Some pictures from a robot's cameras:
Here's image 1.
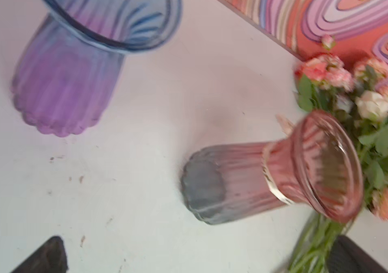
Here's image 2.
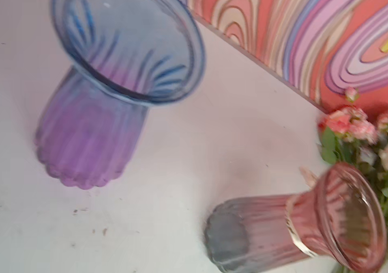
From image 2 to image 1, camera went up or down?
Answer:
down
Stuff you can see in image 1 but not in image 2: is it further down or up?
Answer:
down
